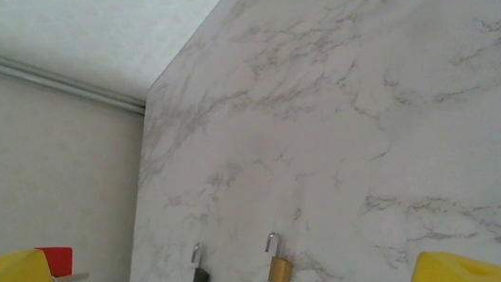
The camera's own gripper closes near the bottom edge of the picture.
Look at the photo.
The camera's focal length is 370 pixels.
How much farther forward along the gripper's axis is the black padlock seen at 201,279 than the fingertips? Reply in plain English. Ignoring sideways offset, the black padlock seen at 201,279 is ahead of the fingertips along the gripper's axis by 275 mm.
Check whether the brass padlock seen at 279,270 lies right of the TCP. yes
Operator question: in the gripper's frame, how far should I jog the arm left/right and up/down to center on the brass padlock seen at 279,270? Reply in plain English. Aligning the claw with the brass padlock seen at 279,270 in the gripper's frame takes 46 mm right and 202 mm down.
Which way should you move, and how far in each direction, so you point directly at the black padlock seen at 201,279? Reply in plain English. The horizontal and vertical correction to target the black padlock seen at 201,279 is 38 mm left and 297 mm down.
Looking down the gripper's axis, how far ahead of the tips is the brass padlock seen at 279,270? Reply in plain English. To be level with the brass padlock seen at 279,270, the gripper must still advance 198 mm.
